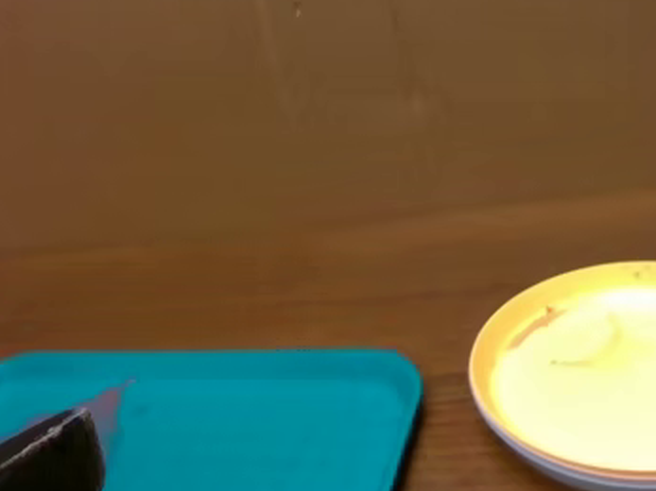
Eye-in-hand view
1. Which is nearer in depth, the surface at (314, 299) or the surface at (218, 397)?
surface at (218, 397)
2. delta depth the surface at (535, 50) vs the surface at (411, 469), in millimeters? Just the number.
189
3. From the camera, how far is the surface at (575, 269), in millimeters? Just the number.
470
4. How long would a straight line from the surface at (44, 321) to the surface at (218, 397) be, in millimeters? Just the number.
299
5. Based on this photo, what's the distance between the surface at (535, 50) and the surface at (411, 469), in millimeters? Just the number.
384
